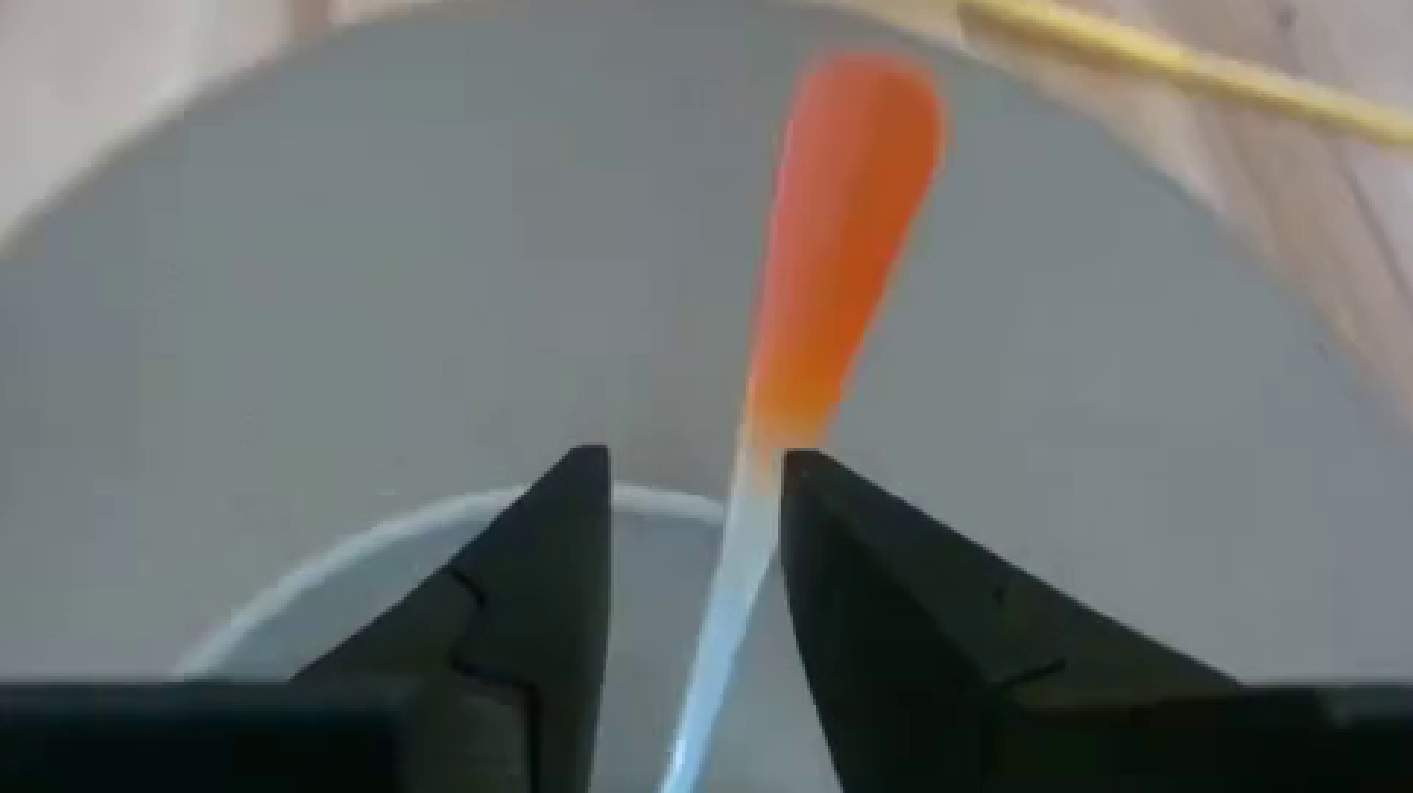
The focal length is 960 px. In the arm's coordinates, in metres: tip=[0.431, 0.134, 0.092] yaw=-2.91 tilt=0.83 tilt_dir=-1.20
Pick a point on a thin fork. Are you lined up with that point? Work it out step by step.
Thin fork: pixel (797, 408)
Going straight down, the gripper lands at: (732, 620)
Error right in the image ≈ 0.017 m
Error up in the image ≈ 0.045 m
Image right, in the arm's axes = (cos(yaw), sin(yaw)) = (cos(-2.91), sin(-2.91)) = (-0.973, -0.230)
Image up, in the arm's axes = (-sin(yaw), cos(yaw)) = (0.230, -0.973)
Move = error right × image right + error up × image up = 0.017 × (-0.973, -0.230) + 0.045 × (0.230, -0.973) = (-0.006, -0.048) m
Target = tip + move = (0.431, 0.134) + (-0.006, -0.048) = (0.425, 0.086) m
Length of the move = √((-0.006)² + (-0.048)²) = 0.048 m
Lined up (within 0.02 m)? 0.048 ≥ 0.02, so no
